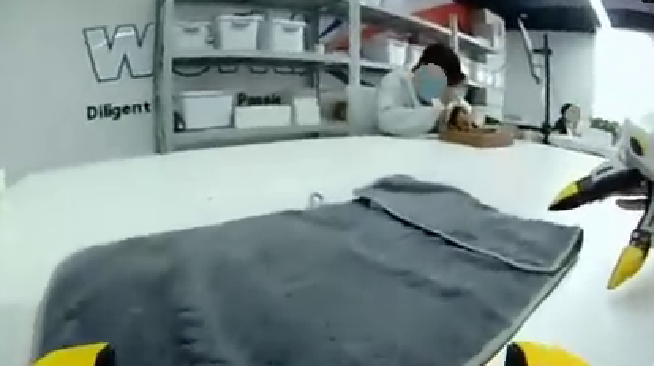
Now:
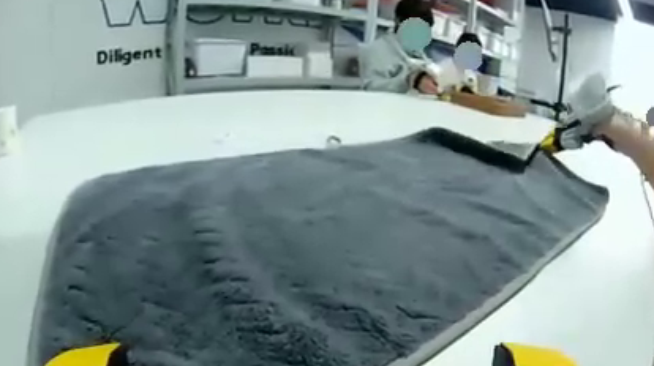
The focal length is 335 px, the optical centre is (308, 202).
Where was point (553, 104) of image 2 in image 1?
[541, 127]
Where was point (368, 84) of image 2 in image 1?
[356, 128]
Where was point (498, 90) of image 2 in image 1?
[485, 119]
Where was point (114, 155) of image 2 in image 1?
[100, 223]
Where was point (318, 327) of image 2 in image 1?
out of view
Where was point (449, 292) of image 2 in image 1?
[426, 359]
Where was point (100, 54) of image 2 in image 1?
[90, 109]
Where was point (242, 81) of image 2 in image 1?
[230, 133]
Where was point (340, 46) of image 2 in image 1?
[326, 91]
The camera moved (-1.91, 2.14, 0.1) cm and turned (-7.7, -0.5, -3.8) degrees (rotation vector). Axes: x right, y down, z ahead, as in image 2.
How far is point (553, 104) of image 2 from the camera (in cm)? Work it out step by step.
Same point in image 1: (541, 127)
Lens distortion: too large to triangulate
Estimated depth ≈ 175.9 cm
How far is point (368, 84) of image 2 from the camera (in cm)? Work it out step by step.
Same point in image 1: (356, 128)
Lens distortion: too large to triangulate
Estimated depth ≈ 164.3 cm
